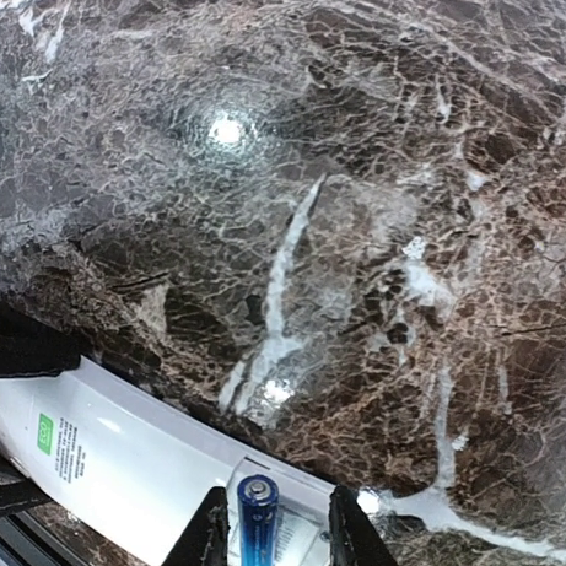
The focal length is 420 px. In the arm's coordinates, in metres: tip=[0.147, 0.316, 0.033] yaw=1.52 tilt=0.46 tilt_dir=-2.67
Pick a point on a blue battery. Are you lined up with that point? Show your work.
Blue battery: pixel (257, 491)
Where the gripper would land: (280, 501)
Error right in the image ≈ -0.005 m
Error up in the image ≈ 0.003 m
Image right, in the arm's axes = (cos(yaw), sin(yaw)) = (cos(1.52), sin(1.52)) = (0.051, 0.999)
Image up, in the arm's axes = (-sin(yaw), cos(yaw)) = (-0.999, 0.051)
Move = error right × image right + error up × image up = -0.005 × (0.051, 0.999) + 0.003 × (-0.999, 0.051) = (-0.003, -0.005) m
Goal = tip + move = (0.147, 0.316) + (-0.003, -0.005) = (0.144, 0.311) m
Distance to move = √((-0.003)² + (-0.005)²) = 0.006 m
Lined up (within 0.02 m)? 0.006 < 0.02, so yes
